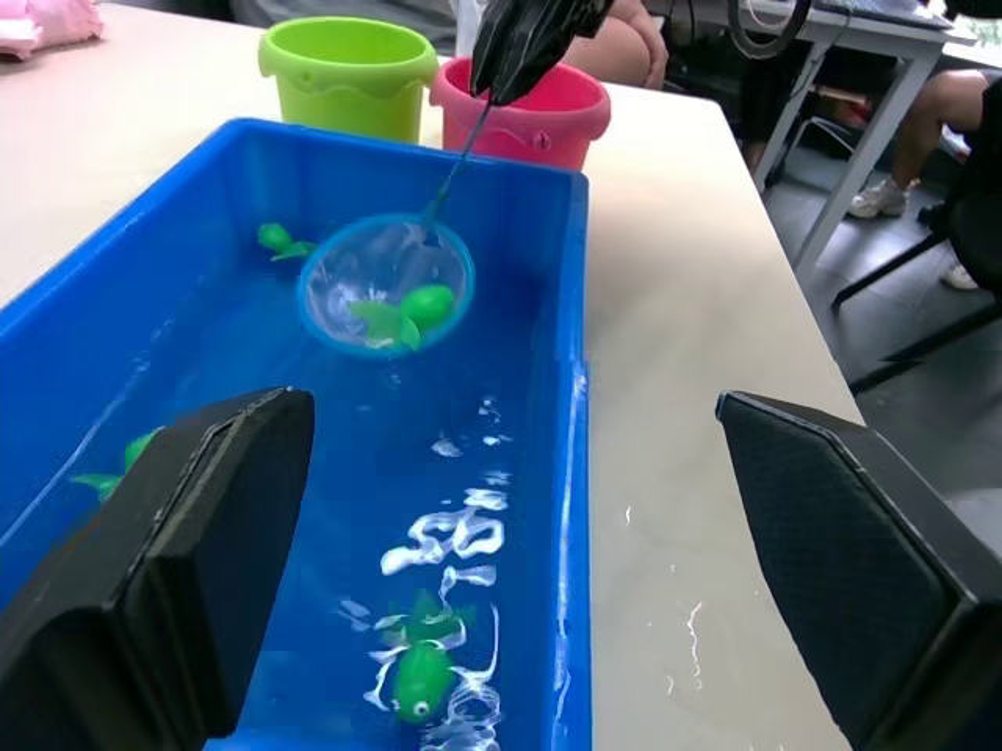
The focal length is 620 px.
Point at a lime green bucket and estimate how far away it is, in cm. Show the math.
Location: (349, 74)
Endpoints: (259, 60), (423, 86)
Apparent span = √((423 - 259)² + (86 - 60)²) = 166 px
Real span ≈ 9.9 cm
Depth = focal length · real span / apparent span = 620 · 9.9 / 166 = 37.0 cm
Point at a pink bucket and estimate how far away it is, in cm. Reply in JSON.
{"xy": [551, 125], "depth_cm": 36.1}
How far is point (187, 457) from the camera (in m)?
0.068
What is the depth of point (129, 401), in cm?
24.9
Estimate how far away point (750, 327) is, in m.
0.382
